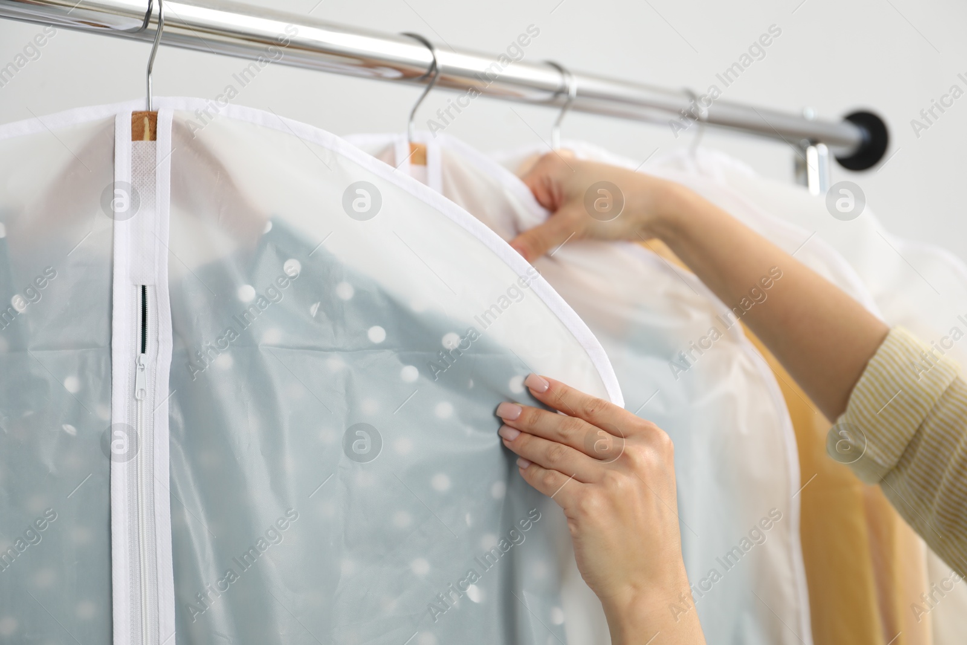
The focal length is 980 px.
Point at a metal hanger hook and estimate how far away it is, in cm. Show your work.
Pixel: (428, 85)
Edges: (412, 142), (428, 40)
Apparent size = √((428 − 412)² + (142 − 40)²) = 103 px
Physical size ≈ 6.3 cm
Depth = focal length × physical size / apparent size = 980 × 6.3 / 103 = 59.9 cm
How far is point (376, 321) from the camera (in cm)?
53.3
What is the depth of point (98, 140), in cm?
49.7
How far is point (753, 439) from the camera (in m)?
0.66
